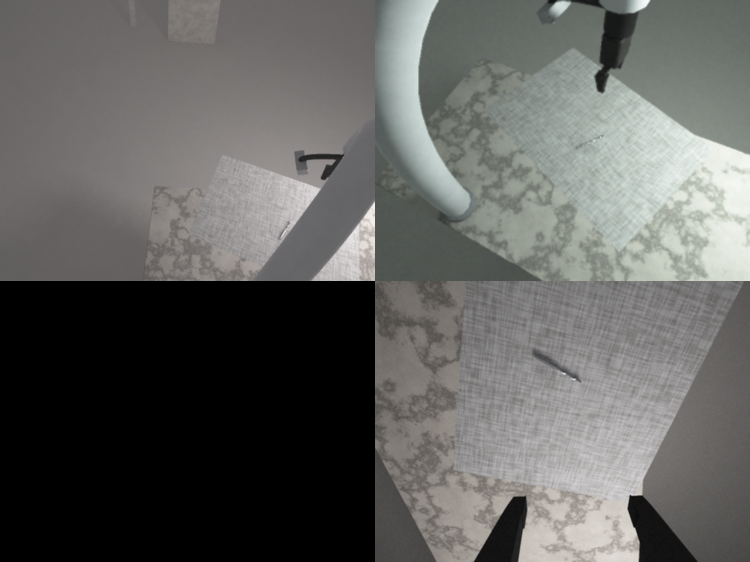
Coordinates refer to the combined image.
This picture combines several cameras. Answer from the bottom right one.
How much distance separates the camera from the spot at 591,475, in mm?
476 mm
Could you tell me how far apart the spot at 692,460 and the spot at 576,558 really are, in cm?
103.5 cm
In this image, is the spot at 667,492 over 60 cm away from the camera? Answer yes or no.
yes
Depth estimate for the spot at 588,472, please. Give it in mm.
472 mm
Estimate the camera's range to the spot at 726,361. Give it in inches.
42.8 in
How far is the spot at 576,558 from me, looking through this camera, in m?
0.589 m
